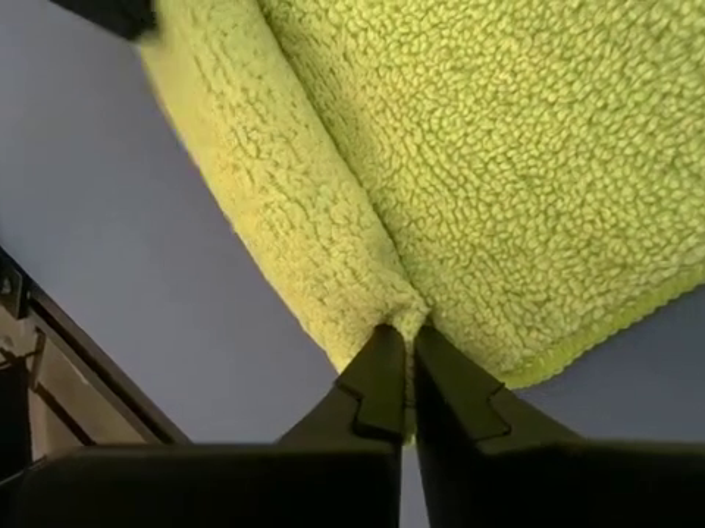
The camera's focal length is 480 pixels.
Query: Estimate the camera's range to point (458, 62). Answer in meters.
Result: 0.101 meters
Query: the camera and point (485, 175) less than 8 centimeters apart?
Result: no
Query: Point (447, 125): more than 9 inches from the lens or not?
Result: no
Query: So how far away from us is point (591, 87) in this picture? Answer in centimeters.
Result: 9.3 centimeters
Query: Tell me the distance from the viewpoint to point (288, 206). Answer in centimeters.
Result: 10.8 centimeters
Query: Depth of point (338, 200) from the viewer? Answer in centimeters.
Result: 10.8 centimeters
